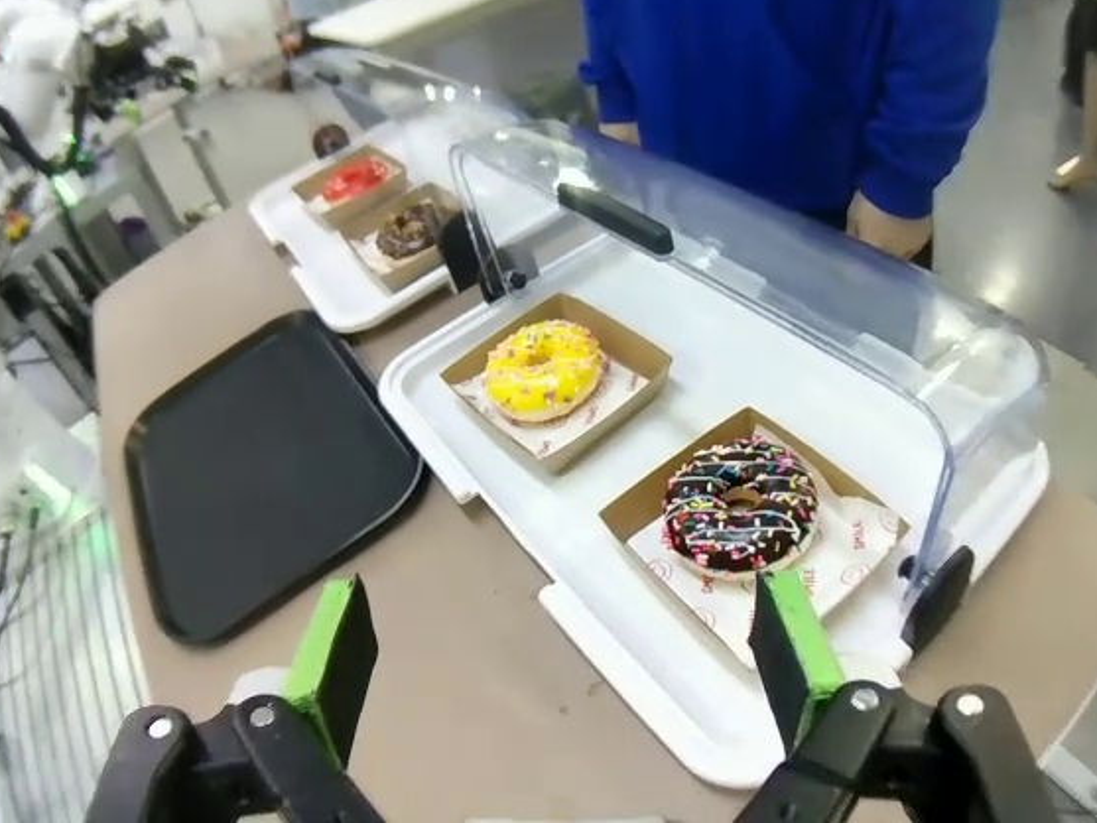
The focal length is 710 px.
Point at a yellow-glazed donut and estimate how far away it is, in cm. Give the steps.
Pixel: (542, 371)
Edges: (497, 406), (591, 335)
Span in the image = sqrt((591 - 497)^2 + (406 - 335)^2) = 118 px
Physical span ≈ 9.1 cm
Depth = focal length * physical span / span in the image = 710 * 9.1 / 118 = 54.8 cm
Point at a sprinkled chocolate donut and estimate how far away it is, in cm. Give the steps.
Pixel: (735, 528)
Edges: (664, 507), (816, 507)
Span in the image = 816 - 664 = 152 px
Physical span ≈ 9.1 cm
Depth = focal length * physical span / span in the image = 710 * 9.1 / 152 = 42.5 cm
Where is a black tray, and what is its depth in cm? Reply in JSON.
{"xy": [266, 467], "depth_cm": 58.0}
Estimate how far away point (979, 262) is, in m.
1.730
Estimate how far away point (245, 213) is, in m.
0.970
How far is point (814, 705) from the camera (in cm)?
9.4
